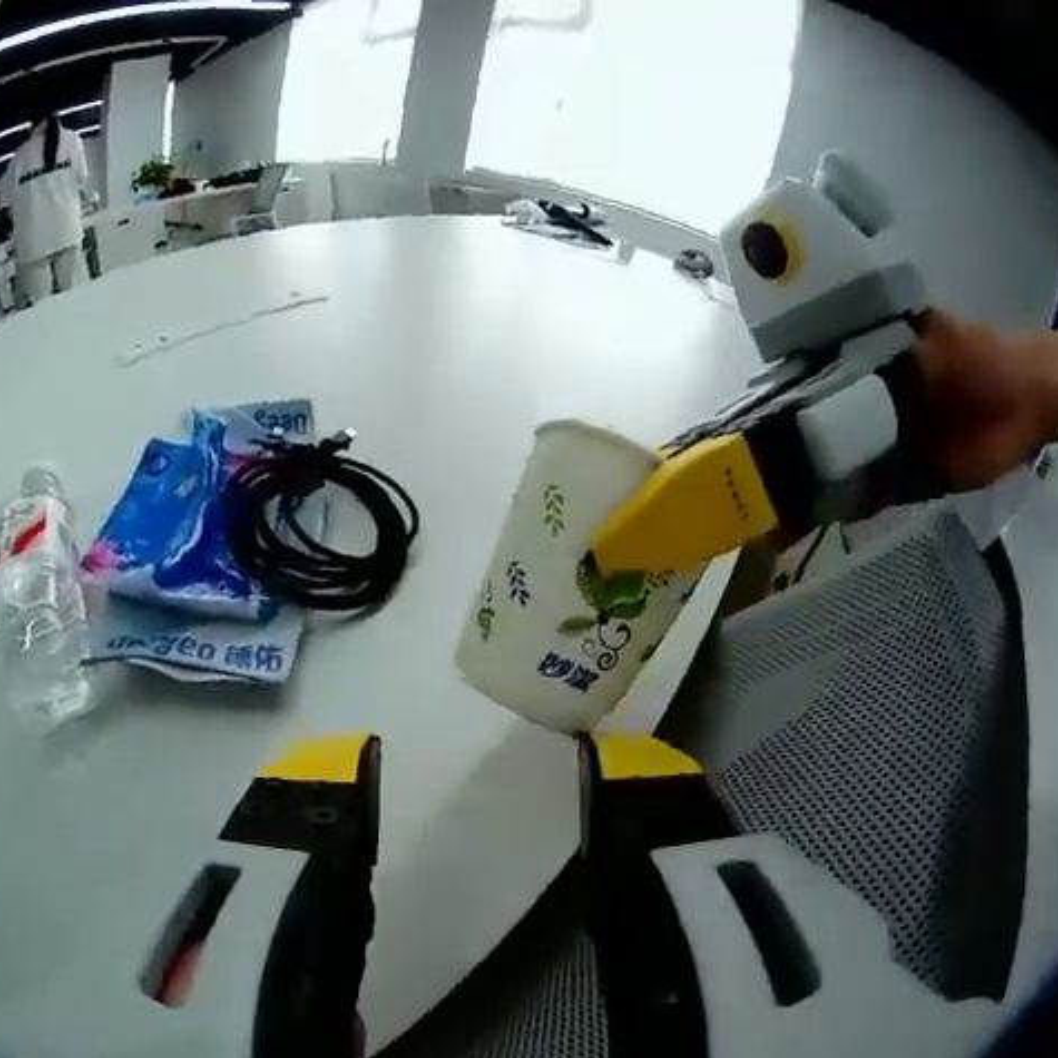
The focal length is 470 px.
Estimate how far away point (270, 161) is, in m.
3.054
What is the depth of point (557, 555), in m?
0.123
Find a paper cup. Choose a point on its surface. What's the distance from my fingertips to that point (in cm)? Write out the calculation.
Where the fingertips would meet: pixel (471, 712), depth ≈ 12.4 cm
Paper cup: pixel (557, 640), depth ≈ 12.2 cm
Ahead = object depth − fingertip depth = 12.2 − 12.4 = -0.2 cm
Right of the fingertips ≈ 2.3 cm
Down from the fingertips ≈ -2.1 cm
Total distance = √(ahead² + right² + down²) = √((-0.2)² + 2.3² + (-2.1)²) = 3.1 cm
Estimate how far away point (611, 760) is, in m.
0.087
